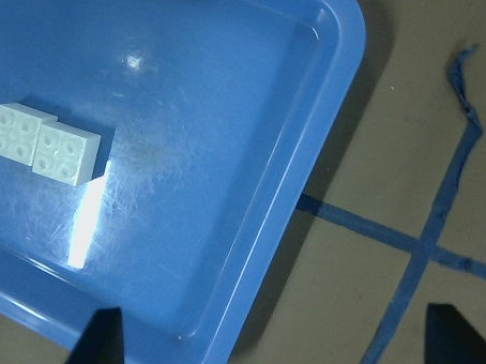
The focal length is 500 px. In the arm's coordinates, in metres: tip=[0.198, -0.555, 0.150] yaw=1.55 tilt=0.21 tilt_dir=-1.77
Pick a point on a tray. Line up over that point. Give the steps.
Tray: pixel (318, 127)
Going straight down, the gripper lands at: (303, 219)
Gap right in the image ≈ 0.011 m
Gap up in the image ≈ 0.057 m
Image right, in the arm's axes = (cos(yaw), sin(yaw)) = (cos(1.55), sin(1.55)) = (0.021, 1.000)
Image up, in the arm's axes = (-sin(yaw), cos(yaw)) = (-1.000, 0.021)
Move = gap right · image right + gap up · image up = 0.011 · (0.021, 1.000) + 0.057 · (-1.000, 0.021) = (-0.057, 0.012) m
New position = tip + move = (0.198, -0.555) + (-0.057, 0.012) = (0.141, -0.543) m
Distance to move = √((-0.057)² + 0.012²) = 0.058 m
Lined up before the move (within 0.02 m)? 0.058 ≥ 0.02, so no
